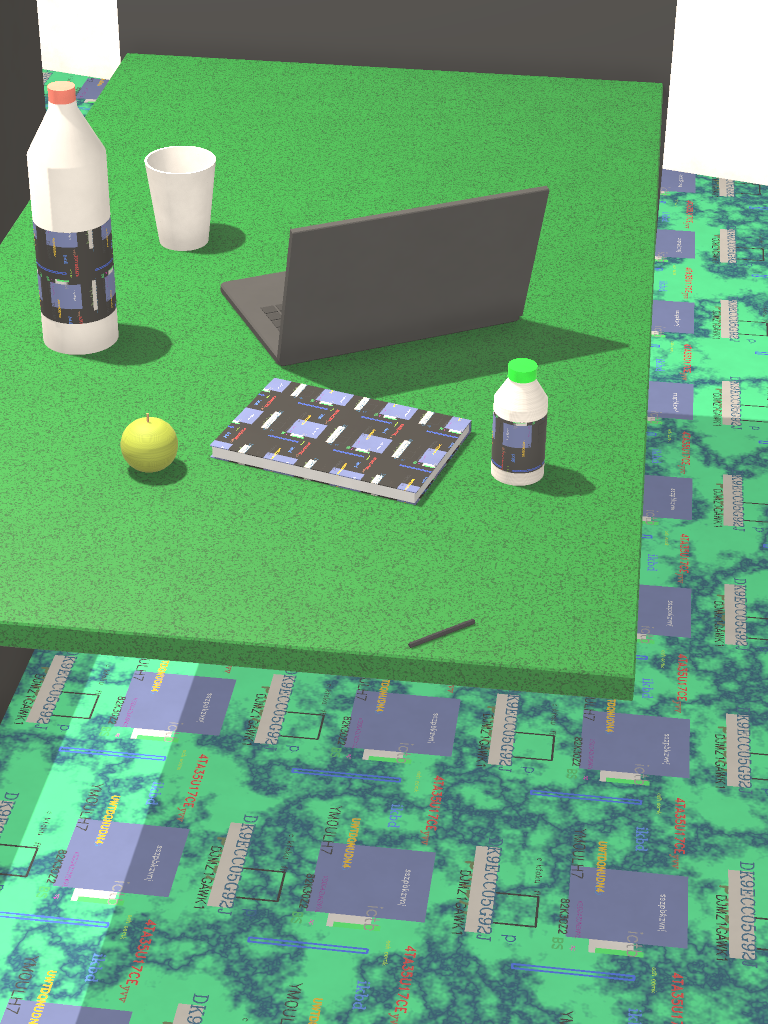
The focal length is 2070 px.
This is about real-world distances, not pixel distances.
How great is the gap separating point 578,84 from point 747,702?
3.420 feet

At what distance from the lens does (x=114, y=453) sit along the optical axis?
222.2 cm

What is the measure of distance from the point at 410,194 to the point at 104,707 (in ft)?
3.51

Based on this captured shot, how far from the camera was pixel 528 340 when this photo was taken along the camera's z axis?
8.026 feet

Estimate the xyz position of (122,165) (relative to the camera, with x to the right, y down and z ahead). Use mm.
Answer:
(-362, -479, 2867)

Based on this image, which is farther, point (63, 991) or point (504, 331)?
point (63, 991)

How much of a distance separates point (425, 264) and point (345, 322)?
0.11m

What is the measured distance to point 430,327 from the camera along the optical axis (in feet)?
7.99

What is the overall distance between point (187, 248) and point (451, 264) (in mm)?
427

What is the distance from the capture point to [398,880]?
9.984 feet

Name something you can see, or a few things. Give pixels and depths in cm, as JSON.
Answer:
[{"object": "bottle", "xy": [519, 426], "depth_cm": 213.6}, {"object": "laptop", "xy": [395, 277], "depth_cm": 235.1}]

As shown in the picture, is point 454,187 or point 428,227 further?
point 454,187

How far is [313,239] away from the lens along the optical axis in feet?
7.41

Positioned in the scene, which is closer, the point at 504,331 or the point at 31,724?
the point at 504,331

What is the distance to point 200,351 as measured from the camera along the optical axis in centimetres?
241.6

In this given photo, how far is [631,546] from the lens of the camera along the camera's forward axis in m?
2.08

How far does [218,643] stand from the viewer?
194.2 centimetres

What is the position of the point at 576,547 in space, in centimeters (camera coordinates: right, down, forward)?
(19.3, 3.6, 207.8)
